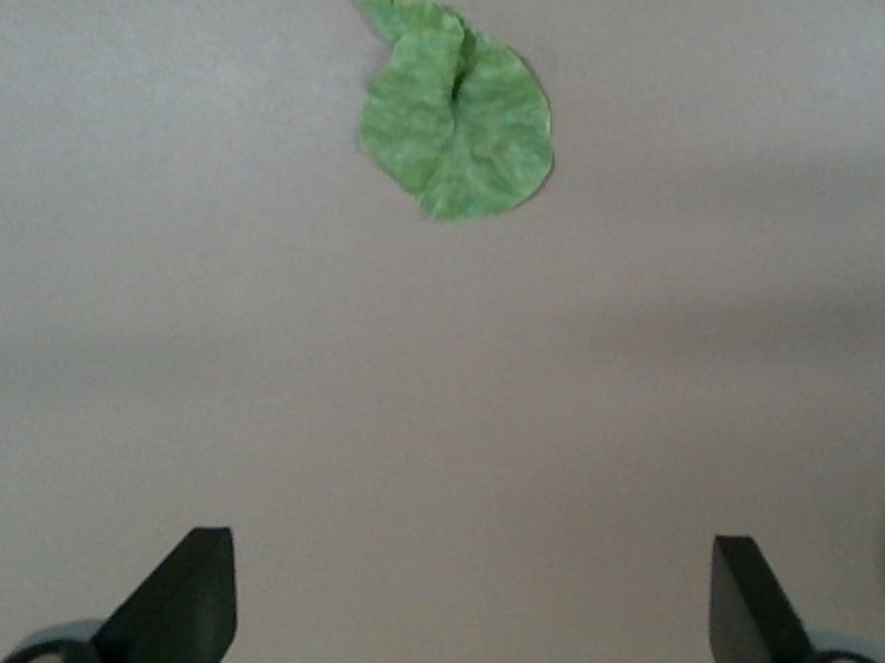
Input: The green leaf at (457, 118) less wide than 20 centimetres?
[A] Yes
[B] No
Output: [A] Yes
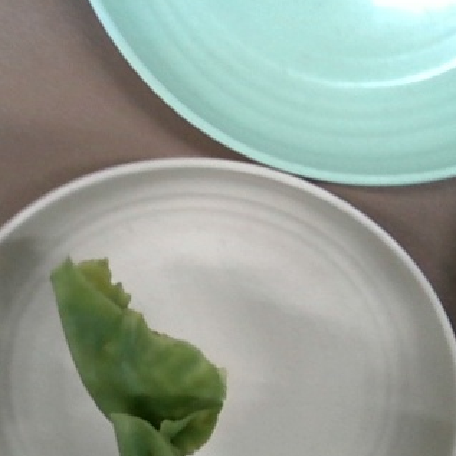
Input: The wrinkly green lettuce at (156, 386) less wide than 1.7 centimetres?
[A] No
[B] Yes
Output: [A] No
